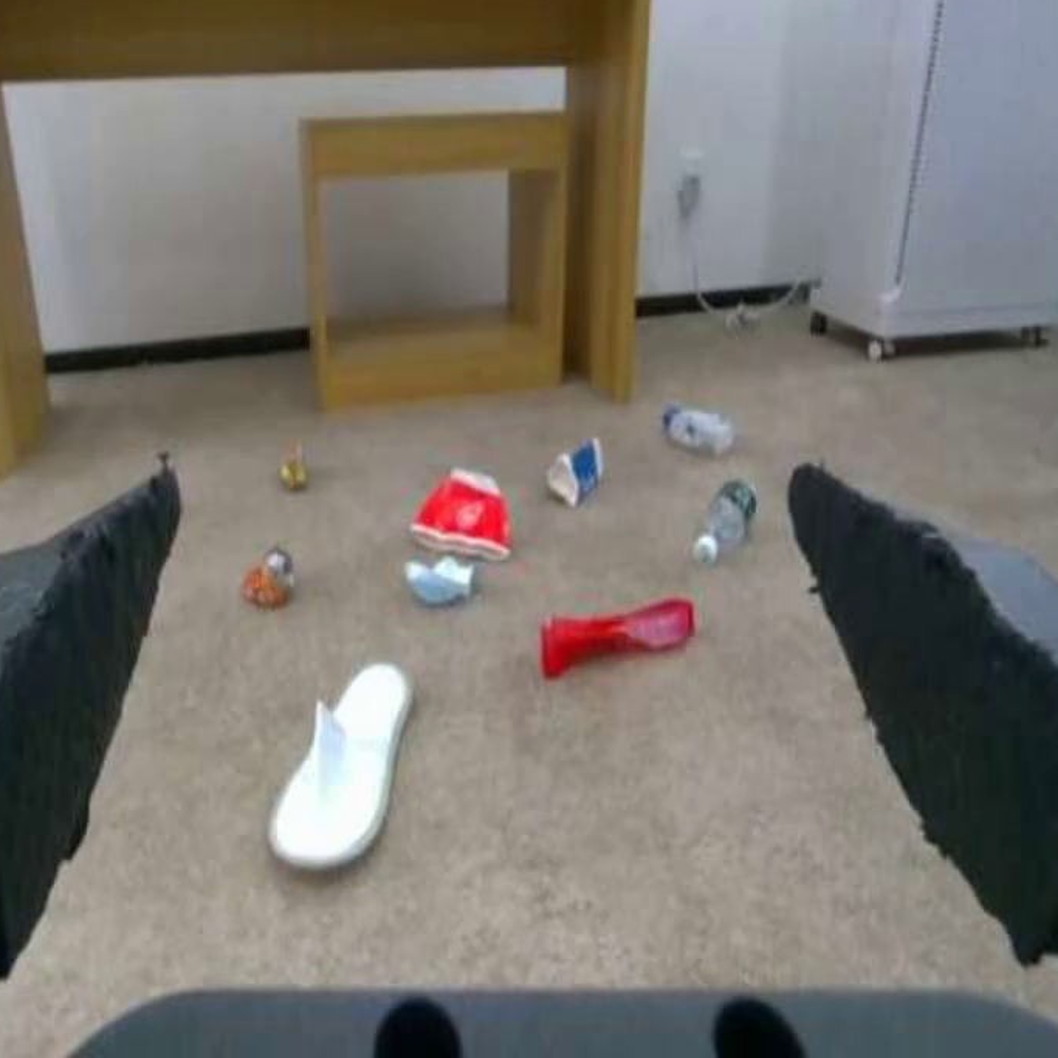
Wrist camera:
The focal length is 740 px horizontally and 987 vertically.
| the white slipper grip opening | 4 inches |
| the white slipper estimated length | 10 inches |
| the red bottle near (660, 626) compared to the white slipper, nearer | The white slipper |
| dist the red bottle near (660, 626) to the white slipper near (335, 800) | 18 inches |
